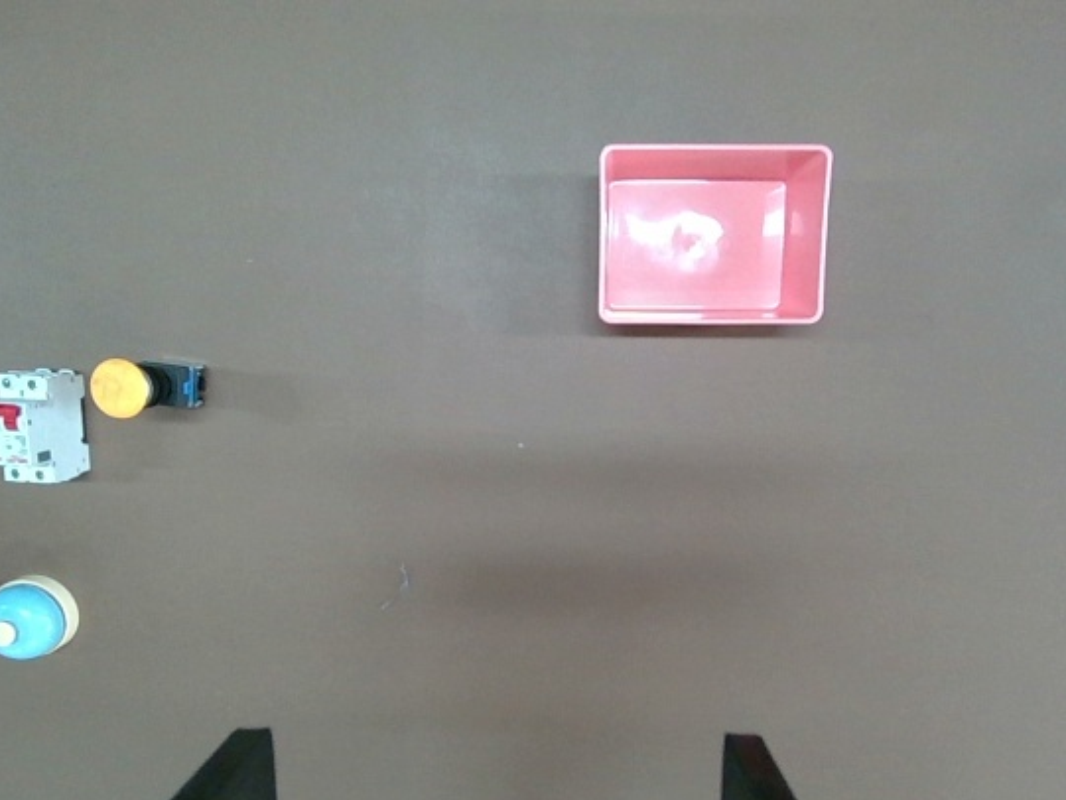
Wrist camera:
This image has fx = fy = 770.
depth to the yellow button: 49.3 centimetres
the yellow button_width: 4.0 centimetres
